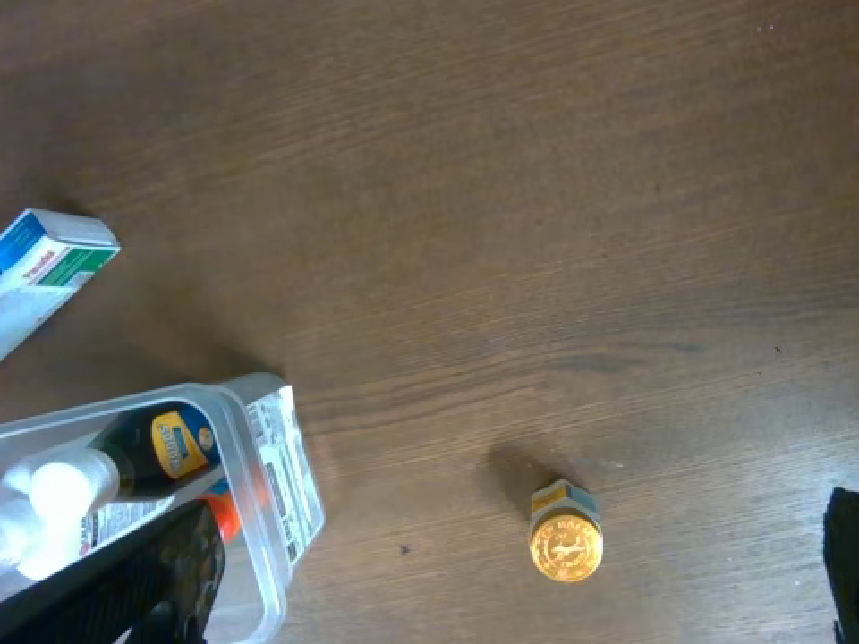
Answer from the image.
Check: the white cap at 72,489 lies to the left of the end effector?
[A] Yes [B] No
A

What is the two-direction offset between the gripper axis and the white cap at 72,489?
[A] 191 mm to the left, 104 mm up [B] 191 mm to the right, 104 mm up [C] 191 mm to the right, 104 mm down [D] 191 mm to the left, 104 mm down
D

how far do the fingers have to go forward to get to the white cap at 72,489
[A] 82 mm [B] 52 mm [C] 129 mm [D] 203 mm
C

